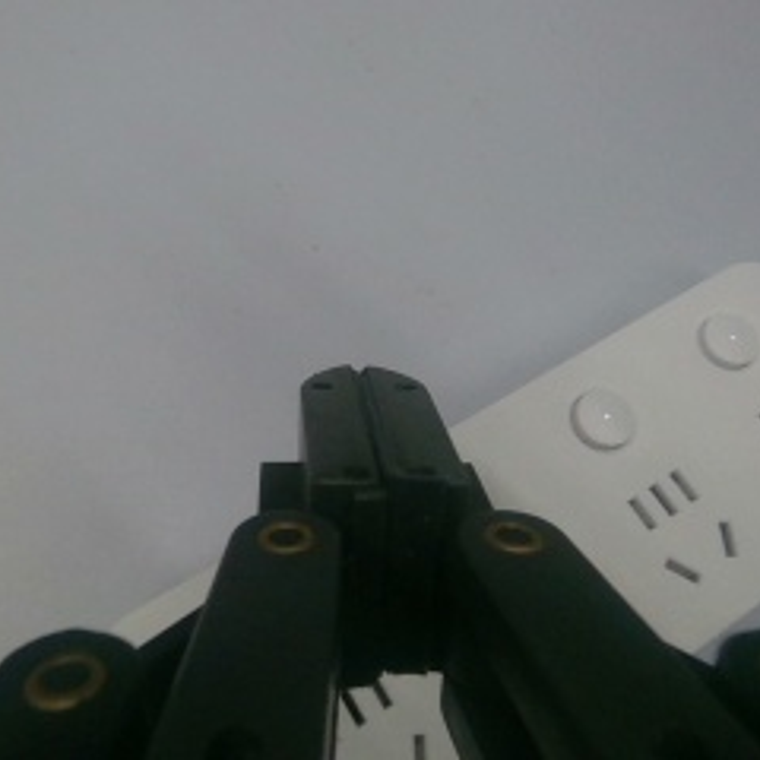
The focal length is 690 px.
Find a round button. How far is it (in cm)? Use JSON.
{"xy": [600, 416], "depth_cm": 16.1}
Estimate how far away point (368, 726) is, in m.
0.115
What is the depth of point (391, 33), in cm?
24.8
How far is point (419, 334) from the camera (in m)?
0.203
